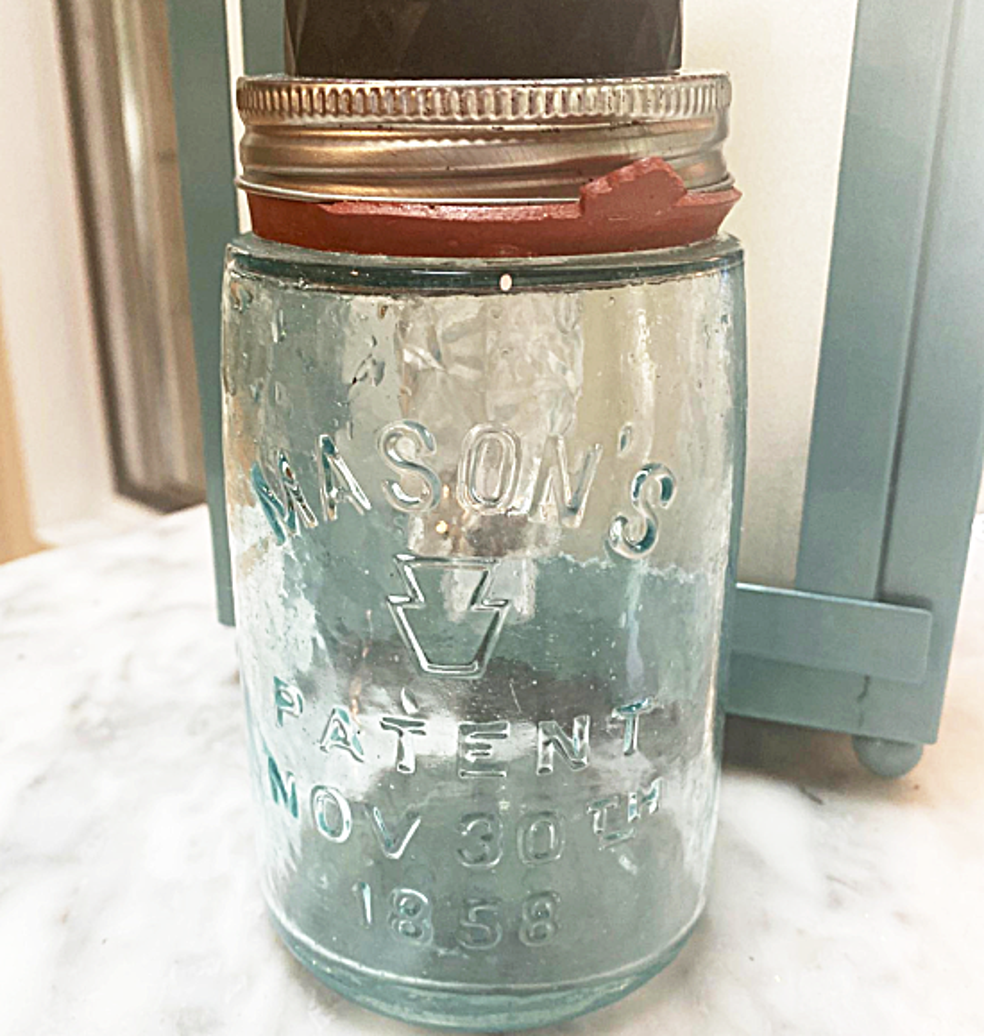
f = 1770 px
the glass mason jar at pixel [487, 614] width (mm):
82
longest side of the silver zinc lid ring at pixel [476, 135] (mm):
72
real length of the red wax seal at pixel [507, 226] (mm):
71
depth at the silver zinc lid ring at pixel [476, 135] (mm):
261
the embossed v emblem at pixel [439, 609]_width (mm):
19
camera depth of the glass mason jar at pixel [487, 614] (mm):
296
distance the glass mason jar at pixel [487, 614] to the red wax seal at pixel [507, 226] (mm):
68
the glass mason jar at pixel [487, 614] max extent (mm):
130
